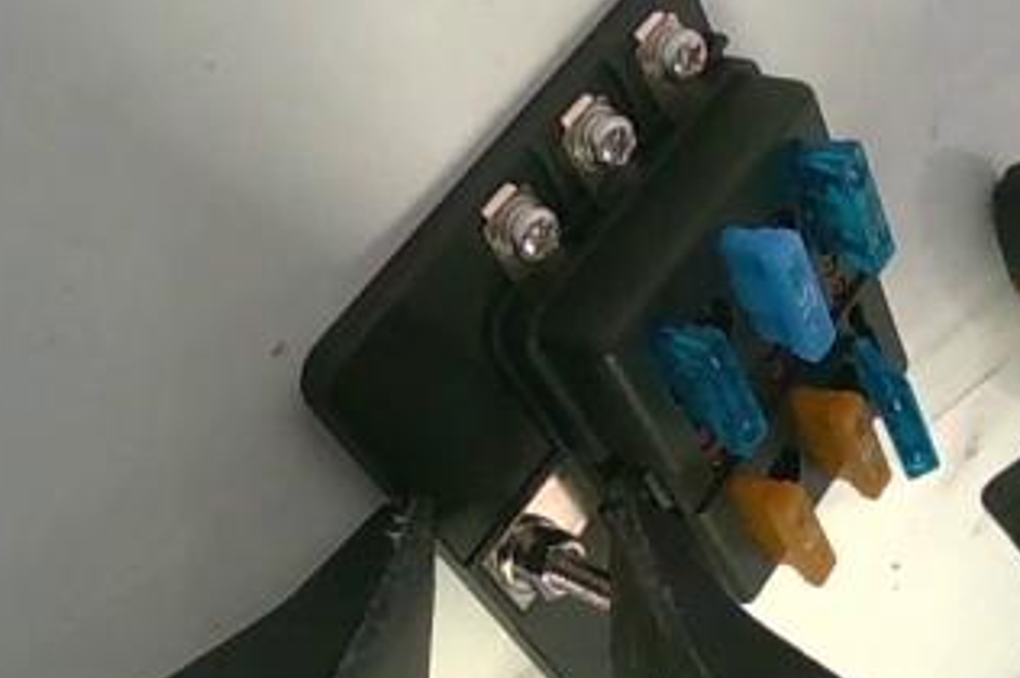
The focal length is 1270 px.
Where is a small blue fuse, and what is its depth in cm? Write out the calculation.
Location: (889, 389)
Endpoints: (862, 339), (929, 472)
Apparent size = sqrt((929 - 862)^2 + (472 - 339)^2) = 149 px
Physical size: about 2.1 cm
Depth = focal length * physical size / apparent size = 1270 * 2.1 / 149 = 17.9 cm
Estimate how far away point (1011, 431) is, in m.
0.271
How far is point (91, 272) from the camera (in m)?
0.116
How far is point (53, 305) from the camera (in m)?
0.114
